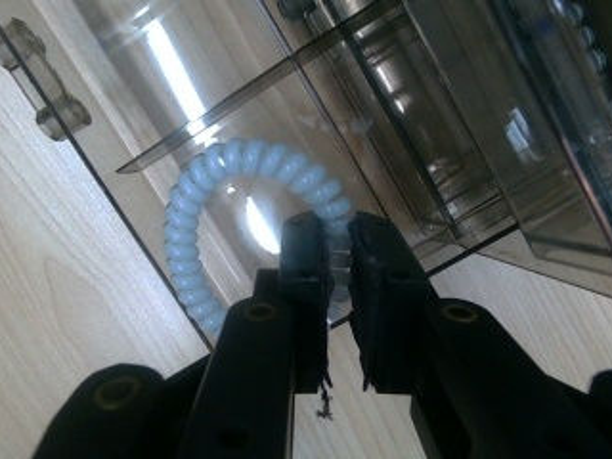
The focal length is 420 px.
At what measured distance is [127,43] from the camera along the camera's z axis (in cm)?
16.1

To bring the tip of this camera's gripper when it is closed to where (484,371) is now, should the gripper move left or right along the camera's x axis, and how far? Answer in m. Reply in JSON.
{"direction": "right", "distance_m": 0.019}

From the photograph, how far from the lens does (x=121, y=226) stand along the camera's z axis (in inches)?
6.67

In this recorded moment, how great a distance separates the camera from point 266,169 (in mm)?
93

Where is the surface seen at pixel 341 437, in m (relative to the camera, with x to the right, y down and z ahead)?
(0.016, 0.095, 0.190)

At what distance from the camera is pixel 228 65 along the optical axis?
0.165 metres

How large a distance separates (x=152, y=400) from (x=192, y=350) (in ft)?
0.424

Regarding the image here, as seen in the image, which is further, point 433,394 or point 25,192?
point 25,192

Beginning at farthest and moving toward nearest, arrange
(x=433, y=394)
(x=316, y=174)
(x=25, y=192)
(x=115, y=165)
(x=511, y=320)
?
(x=511, y=320), (x=25, y=192), (x=115, y=165), (x=316, y=174), (x=433, y=394)

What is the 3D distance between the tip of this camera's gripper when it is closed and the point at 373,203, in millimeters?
71

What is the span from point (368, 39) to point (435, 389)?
14.3 centimetres

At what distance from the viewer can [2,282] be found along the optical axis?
16.8 centimetres

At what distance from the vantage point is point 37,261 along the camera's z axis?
16.8 cm

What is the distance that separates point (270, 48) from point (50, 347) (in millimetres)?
155

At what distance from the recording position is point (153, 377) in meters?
0.061

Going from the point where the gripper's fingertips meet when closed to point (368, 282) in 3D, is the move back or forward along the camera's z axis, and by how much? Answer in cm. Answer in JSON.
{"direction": "back", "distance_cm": 2.8}

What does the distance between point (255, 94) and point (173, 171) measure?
4.7cm

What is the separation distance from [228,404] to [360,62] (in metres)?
0.151

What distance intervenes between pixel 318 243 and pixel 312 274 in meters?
0.013

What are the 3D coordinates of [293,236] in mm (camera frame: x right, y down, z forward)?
(-3, 1, 93)

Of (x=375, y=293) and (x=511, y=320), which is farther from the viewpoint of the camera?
(x=511, y=320)

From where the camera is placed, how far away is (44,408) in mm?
176

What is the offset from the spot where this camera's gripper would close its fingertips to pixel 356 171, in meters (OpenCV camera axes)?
(0.016, -0.031, 0.063)

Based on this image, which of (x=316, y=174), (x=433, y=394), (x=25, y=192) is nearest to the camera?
(x=433, y=394)

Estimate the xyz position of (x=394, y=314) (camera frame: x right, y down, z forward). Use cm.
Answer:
(1.6, 1.5, 7.6)

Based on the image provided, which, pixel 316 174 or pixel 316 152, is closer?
pixel 316 174

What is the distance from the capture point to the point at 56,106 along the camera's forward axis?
113 millimetres
